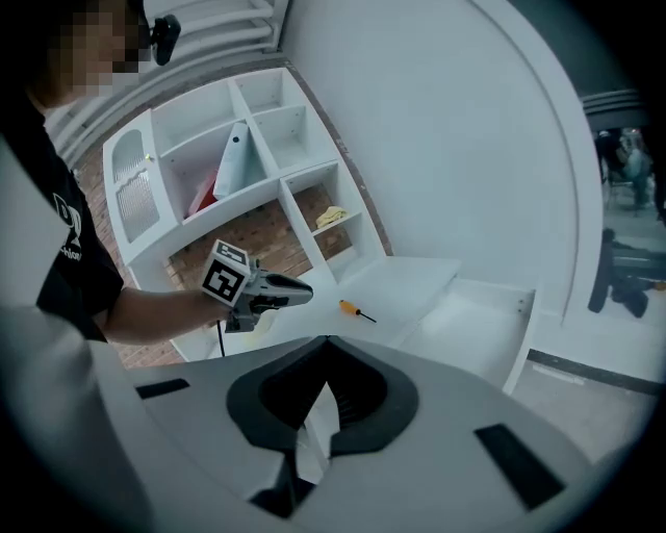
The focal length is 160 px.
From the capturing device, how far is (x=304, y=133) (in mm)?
680

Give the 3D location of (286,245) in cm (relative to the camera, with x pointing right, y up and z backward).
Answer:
(-24.1, 9.2, -85.2)

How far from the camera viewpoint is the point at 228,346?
0.559 metres

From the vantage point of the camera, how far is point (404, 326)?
31.7 centimetres

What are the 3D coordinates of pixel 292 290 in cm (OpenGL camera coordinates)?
(-6.7, -5.3, -27.6)

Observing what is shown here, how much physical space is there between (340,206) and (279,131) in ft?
1.705

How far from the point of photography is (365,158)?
2.827ft

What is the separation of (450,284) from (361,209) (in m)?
0.458

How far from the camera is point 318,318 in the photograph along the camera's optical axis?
1.655 feet

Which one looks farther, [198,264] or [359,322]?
[198,264]

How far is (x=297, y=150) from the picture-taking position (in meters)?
0.759

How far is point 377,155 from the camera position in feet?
2.551

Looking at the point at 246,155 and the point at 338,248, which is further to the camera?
the point at 338,248

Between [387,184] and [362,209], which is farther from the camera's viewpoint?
[387,184]

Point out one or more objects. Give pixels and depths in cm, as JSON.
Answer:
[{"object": "drawer", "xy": [468, 323], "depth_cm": 33.3}, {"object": "small screwdriver", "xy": [355, 309], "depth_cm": 42.8}]

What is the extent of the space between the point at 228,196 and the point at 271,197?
0.249 meters

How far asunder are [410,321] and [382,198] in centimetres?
83.5

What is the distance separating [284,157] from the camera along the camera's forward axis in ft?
2.428
